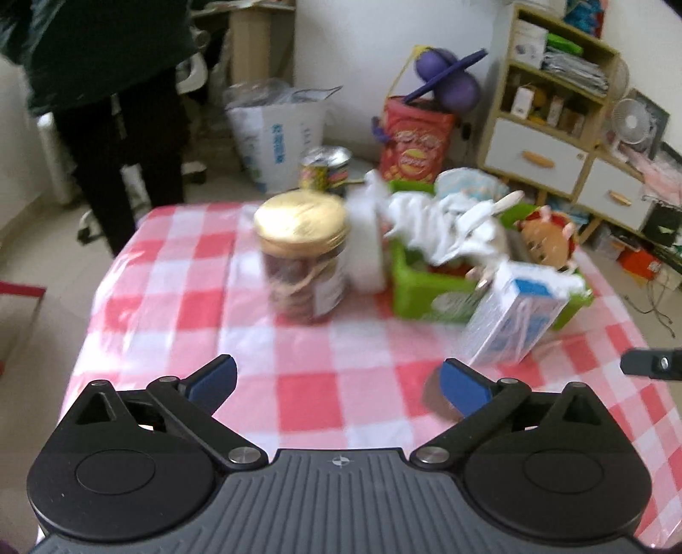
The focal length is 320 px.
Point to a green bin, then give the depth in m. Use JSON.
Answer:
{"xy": [420, 298], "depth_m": 0.302}

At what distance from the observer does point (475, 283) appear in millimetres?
276

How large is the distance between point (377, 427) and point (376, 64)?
1271 millimetres

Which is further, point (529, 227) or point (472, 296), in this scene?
point (529, 227)

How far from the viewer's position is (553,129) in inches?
30.60

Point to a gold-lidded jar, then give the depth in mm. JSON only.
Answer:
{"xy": [303, 260], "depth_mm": 259}

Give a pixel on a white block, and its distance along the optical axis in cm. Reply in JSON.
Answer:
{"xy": [365, 239], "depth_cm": 30.6}

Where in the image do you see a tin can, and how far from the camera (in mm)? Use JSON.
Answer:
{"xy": [326, 166], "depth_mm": 300}

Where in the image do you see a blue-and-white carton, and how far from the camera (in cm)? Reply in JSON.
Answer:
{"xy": [512, 318], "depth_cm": 23.8}

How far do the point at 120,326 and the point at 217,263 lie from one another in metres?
0.14

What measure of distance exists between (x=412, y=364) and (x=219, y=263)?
254 millimetres

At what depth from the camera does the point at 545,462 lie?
47 mm

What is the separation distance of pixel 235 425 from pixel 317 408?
7.1 cm

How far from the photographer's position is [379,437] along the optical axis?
0.786ft

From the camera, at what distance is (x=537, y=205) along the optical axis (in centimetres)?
100.3

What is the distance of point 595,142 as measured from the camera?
73.0 cm

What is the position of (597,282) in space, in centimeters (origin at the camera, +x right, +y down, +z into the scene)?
(43.4, -0.8, 40.6)

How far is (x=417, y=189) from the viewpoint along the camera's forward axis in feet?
1.37

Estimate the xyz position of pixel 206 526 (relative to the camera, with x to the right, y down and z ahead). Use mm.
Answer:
(-21, 38, 37)

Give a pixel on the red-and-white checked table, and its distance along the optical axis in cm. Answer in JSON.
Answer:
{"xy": [205, 307], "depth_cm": 32.4}

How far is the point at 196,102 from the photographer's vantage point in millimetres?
1063

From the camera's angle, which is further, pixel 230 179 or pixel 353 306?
pixel 230 179

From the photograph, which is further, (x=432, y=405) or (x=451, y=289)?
(x=451, y=289)
